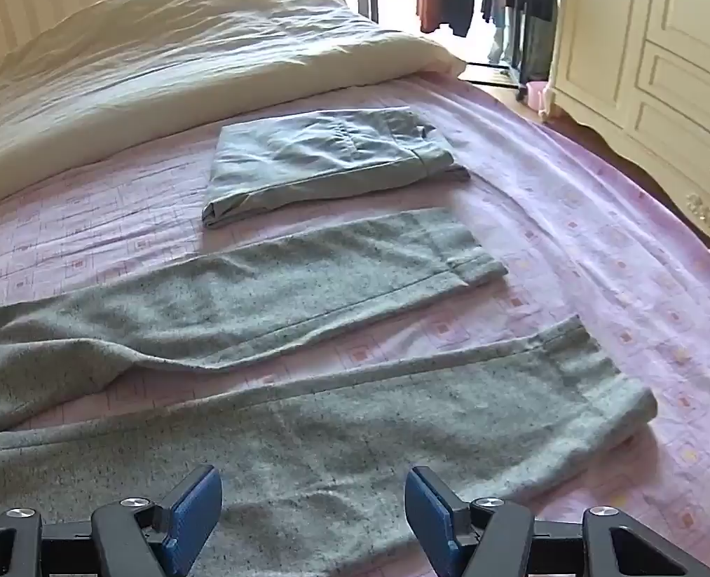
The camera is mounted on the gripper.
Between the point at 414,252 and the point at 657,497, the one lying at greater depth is the point at 414,252.
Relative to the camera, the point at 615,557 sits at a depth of 67 mm.
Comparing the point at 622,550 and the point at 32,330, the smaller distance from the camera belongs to the point at 622,550.
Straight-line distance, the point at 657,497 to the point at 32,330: 578 mm.
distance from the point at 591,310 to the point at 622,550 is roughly 420 mm
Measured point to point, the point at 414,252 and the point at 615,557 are 463 mm apart.
